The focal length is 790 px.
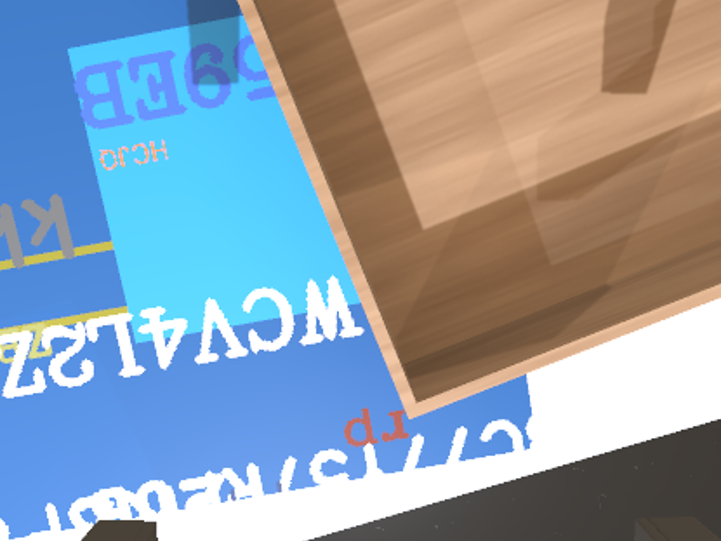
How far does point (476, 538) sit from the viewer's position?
48.29 inches

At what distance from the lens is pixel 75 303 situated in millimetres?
247

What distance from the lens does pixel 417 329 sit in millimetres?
247

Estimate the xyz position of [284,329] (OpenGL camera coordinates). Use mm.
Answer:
(-24, -19, -249)

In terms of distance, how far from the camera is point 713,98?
9.46 inches

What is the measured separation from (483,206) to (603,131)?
0.042m

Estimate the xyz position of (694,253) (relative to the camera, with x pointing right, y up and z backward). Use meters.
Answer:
(0.102, 0.005, -0.242)

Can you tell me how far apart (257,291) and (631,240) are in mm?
117

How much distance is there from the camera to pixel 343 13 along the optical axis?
235 mm

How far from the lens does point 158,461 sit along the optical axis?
25.4cm

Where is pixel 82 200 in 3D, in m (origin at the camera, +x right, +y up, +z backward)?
(-0.086, 0.021, -0.243)

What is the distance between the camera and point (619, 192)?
0.798 ft

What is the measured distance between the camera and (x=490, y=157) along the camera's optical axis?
241 mm

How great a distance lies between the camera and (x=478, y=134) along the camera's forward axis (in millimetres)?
240
